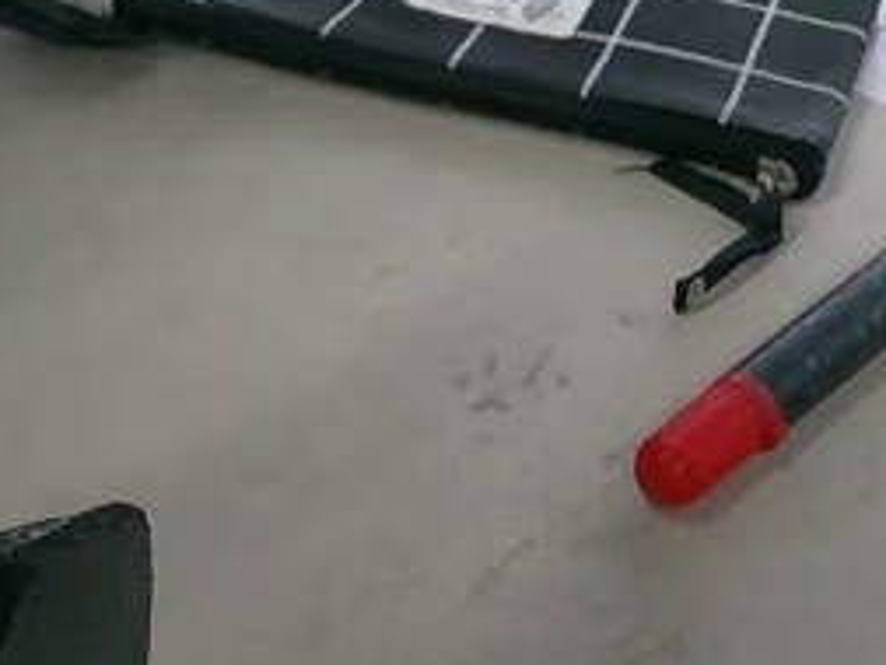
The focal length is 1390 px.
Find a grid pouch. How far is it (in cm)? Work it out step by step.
Location: (698, 47)
Endpoints: (129, 27), (835, 139)
Size in pixels = √((835 − 129)² + (139 − 27)²) = 715 px
Physical size ≈ 20.0 cm
Depth = focal length × physical size / size in pixels = 1390 × 20.0 / 715 = 38.9 cm
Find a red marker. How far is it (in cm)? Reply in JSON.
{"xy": [740, 418], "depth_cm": 27.3}
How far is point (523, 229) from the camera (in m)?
0.33
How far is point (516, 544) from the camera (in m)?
0.27
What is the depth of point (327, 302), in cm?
31.6
